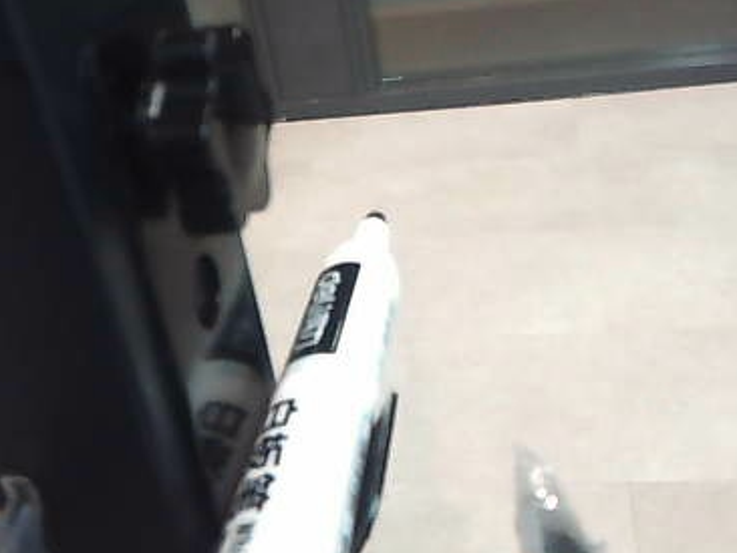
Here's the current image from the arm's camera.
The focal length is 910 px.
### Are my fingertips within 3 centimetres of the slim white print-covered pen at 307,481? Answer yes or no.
yes

